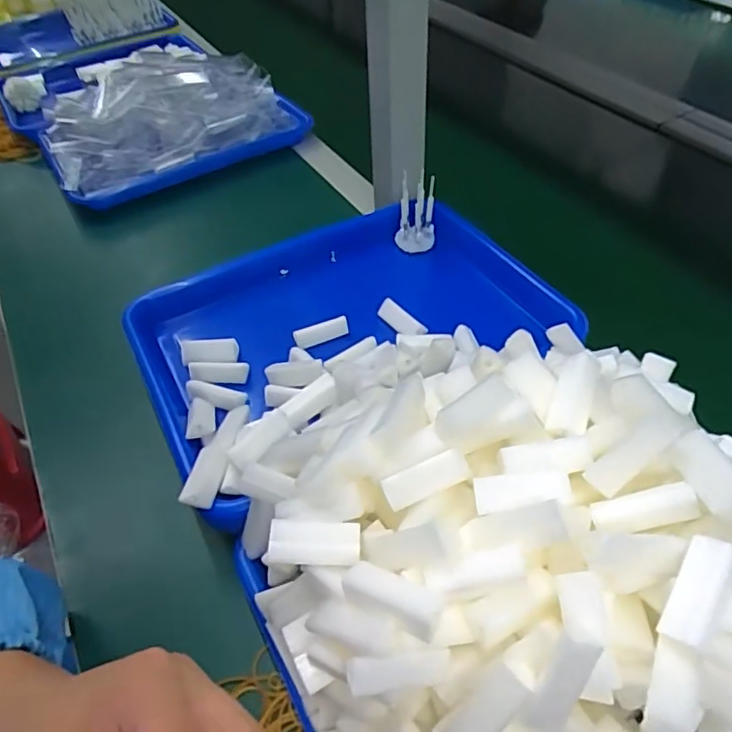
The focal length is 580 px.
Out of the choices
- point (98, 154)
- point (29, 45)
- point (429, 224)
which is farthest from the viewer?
point (29, 45)

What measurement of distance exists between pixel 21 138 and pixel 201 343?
0.611 metres

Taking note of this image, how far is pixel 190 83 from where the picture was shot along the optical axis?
801mm

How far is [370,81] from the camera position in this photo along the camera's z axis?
0.607 m

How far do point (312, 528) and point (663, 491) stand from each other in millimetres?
168

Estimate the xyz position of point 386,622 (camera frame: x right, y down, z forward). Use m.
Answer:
(0.009, 0.113, 0.254)

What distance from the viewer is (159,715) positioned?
22.0 cm

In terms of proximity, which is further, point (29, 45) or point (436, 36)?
point (29, 45)

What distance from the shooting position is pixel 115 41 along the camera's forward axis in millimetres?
1046

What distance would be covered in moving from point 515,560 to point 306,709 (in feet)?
0.474

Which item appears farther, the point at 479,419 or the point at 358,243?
the point at 358,243

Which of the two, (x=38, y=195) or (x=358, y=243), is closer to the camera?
(x=358, y=243)

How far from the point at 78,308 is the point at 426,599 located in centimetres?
71.9

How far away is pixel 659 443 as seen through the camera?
276 millimetres

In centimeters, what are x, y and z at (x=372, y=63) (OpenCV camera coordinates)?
(0.7, -30.7, 58.7)

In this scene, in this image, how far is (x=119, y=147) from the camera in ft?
2.470

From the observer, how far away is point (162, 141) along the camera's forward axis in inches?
29.87

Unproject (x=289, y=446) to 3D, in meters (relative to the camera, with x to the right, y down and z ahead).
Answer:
(-0.047, 0.049, 0.352)

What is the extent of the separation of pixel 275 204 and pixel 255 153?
0.105 m

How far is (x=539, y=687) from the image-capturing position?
0.235 meters

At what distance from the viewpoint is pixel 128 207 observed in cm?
73.5

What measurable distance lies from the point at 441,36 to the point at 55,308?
0.806 m

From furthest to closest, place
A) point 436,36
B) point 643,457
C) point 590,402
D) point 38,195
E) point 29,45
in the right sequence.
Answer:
point 29,45 > point 436,36 > point 38,195 > point 590,402 > point 643,457
